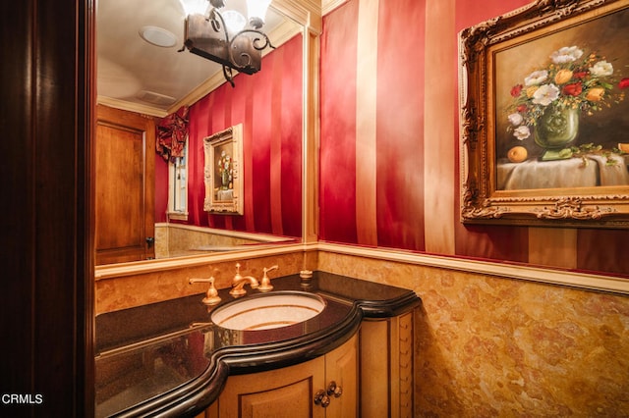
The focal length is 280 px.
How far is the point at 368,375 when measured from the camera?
1140mm

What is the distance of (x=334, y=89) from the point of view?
1637mm

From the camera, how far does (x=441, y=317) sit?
47.4 inches

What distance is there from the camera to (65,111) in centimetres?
30

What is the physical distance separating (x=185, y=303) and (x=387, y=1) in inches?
65.6

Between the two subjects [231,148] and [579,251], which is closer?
[579,251]

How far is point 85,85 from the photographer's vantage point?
1.05 feet

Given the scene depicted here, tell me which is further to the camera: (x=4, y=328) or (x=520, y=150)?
(x=520, y=150)

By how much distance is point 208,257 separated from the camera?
4.17 feet

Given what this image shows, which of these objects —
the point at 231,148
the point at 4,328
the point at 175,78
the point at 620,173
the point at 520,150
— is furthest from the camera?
the point at 231,148

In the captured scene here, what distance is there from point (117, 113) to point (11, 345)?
1.03 meters

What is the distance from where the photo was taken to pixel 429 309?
4.07ft

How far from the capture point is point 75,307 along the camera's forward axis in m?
0.30

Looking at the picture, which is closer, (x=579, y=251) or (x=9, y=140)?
(x=9, y=140)

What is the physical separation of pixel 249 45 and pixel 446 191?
1159mm

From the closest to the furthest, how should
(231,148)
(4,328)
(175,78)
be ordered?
(4,328)
(175,78)
(231,148)

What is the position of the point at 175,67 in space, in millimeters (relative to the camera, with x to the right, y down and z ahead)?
(-588, -600, 1194)

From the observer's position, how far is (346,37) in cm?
158

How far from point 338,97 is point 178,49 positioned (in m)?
0.83

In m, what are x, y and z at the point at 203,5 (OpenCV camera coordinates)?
(-0.46, -0.85, 1.18)

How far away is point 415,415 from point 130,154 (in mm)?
1636

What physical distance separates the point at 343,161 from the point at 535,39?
2.99 feet

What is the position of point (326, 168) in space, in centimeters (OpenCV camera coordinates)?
(7, -24, 167)
